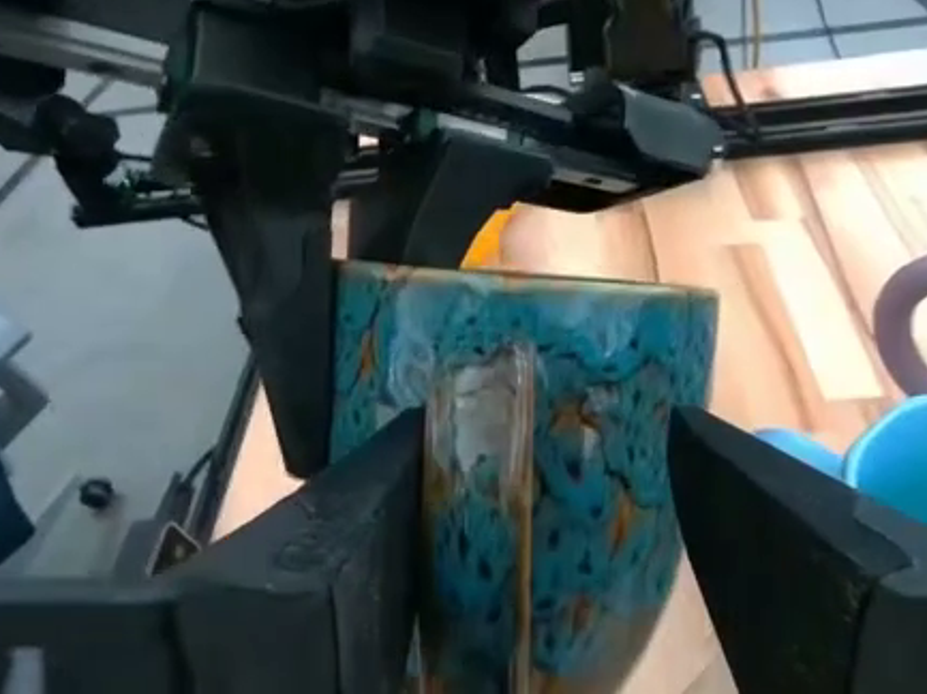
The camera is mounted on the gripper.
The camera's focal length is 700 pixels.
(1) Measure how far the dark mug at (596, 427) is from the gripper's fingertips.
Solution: about 0.8 centimetres
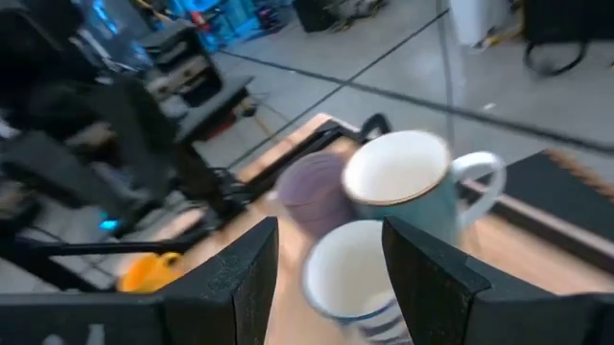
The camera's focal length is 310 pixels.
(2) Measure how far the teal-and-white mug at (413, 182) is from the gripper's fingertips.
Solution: about 16.2 centimetres
